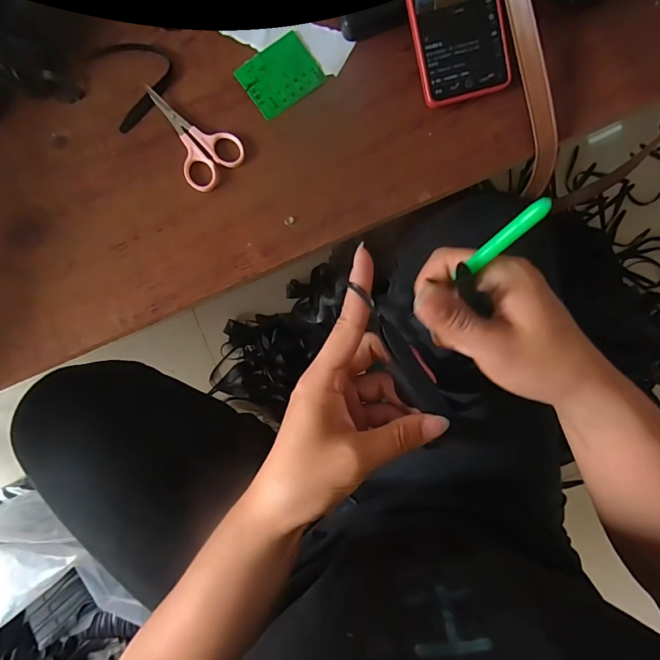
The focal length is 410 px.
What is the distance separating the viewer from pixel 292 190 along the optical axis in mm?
394

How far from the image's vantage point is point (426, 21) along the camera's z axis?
0.366 metres

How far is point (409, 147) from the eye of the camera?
39.0cm

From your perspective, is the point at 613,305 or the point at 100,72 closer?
the point at 100,72

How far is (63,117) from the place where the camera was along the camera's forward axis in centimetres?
41.3

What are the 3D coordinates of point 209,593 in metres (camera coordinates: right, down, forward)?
(-0.073, 0.161, 0.252)

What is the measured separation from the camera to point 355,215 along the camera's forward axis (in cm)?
38.9

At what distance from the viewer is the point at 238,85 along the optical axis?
400 mm

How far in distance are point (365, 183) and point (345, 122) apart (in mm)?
62

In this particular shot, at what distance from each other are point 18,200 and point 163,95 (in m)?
0.179

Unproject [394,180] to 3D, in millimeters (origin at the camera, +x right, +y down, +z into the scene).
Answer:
(61, -141, 390)

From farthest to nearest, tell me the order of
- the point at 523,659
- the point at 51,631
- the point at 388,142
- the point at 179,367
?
the point at 179,367 → the point at 51,631 → the point at 388,142 → the point at 523,659

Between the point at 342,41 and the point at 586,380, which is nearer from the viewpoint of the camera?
the point at 586,380

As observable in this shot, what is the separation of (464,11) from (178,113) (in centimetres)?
27.6

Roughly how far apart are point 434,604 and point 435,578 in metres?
0.019

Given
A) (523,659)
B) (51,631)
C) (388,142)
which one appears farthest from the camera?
(51,631)

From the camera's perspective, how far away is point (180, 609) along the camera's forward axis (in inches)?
10.35

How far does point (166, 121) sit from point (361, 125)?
187 mm

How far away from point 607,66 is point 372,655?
496mm

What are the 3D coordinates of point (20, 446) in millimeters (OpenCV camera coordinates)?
(-333, 126, 446)

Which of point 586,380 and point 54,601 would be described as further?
point 54,601

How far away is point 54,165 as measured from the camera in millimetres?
412

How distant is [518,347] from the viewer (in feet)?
0.742
